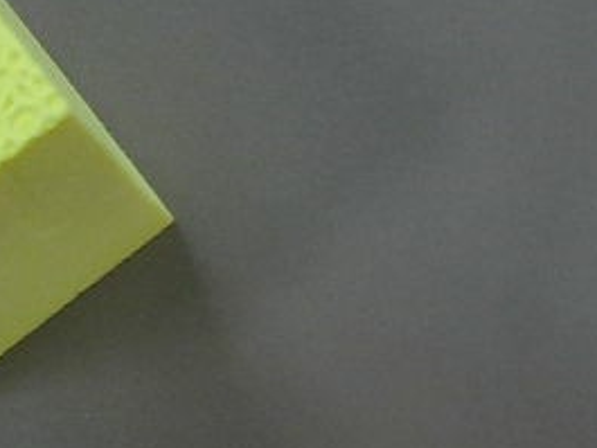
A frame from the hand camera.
What's the depth to the surface at (158, 372) in centimeters? Answer in JSON. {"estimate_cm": 19.4}
Give the depth of the surface at (318, 314) relative to the camera. Use centimeters. Answer in JSON. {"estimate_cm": 19.3}
What distance is the surface at (149, 237) from the camera at in centimeters? Answer in JSON. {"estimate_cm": 19.7}
At what distance from the camera does the surface at (201, 242) appear in centimeters? Answer in JSON. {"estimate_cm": 19.8}
For this image, determine the depth of the surface at (291, 401). Use centimeters. Answer in JSON. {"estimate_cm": 19.0}
How far is the surface at (582, 251) from me, looking through this camera in centimeters? Answer in JSON. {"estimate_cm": 19.1}
At what distance from the camera does the surface at (557, 368) appear in centimeters? Answer in JSON. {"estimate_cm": 18.7}
